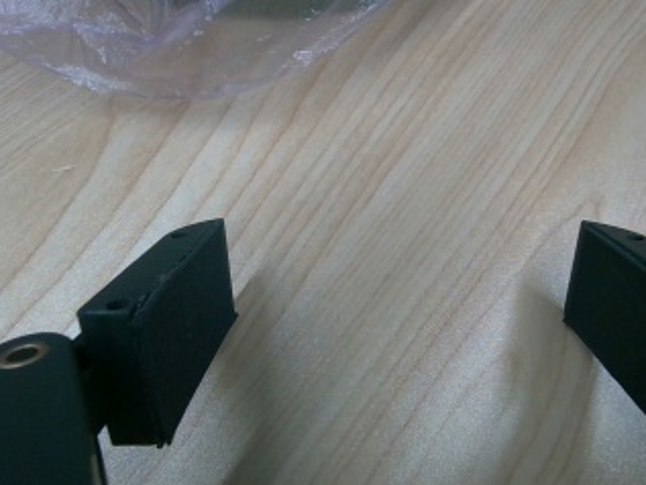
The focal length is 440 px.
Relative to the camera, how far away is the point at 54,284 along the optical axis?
11.2 centimetres

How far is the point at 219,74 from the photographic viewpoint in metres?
0.14

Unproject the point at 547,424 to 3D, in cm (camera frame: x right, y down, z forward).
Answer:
(4.7, 3.9, 8.9)

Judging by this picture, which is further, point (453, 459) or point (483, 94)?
point (483, 94)

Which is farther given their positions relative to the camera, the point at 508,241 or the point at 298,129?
the point at 298,129

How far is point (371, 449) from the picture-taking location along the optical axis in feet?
0.30

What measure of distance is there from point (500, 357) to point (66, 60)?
154 mm

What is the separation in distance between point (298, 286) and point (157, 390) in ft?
0.15

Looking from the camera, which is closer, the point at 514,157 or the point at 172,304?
the point at 172,304

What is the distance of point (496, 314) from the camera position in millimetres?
100

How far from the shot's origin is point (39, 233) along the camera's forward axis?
119 mm

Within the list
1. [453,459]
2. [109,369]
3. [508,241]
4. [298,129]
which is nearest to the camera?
[109,369]

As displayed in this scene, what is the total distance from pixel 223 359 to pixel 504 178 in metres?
0.09

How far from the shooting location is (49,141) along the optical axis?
13.2cm

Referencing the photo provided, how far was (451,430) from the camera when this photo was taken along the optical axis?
0.296 ft

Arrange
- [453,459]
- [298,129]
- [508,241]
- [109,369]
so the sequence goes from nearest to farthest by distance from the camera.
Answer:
[109,369] → [453,459] → [508,241] → [298,129]

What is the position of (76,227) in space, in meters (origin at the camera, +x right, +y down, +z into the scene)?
(-0.063, -0.004, 0.119)

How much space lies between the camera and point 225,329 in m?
0.10

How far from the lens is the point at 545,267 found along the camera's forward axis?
10.4cm

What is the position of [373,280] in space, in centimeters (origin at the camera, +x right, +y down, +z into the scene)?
(1.2, 0.9, 10.6)

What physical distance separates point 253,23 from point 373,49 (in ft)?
0.13

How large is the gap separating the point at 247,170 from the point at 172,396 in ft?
0.22

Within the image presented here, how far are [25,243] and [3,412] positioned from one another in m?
0.08
